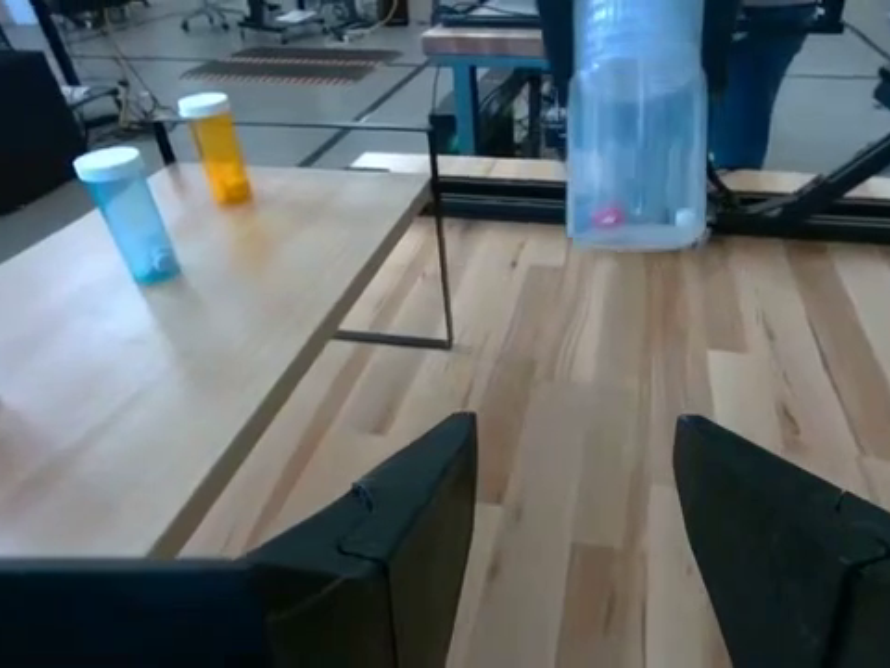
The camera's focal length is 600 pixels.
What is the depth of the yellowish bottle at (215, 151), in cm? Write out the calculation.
True size ≈ 6.4 cm
Opposite edges: (201, 93), (228, 203)
Size in the image = √((228 − 201)² + (203 − 93)²) = 113 px
Distance = focal length × true size / size in the image = 600 × 6.4 / 113 = 34.0 cm
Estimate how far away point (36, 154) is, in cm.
276.1
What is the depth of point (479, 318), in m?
0.526
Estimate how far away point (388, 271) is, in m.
0.593
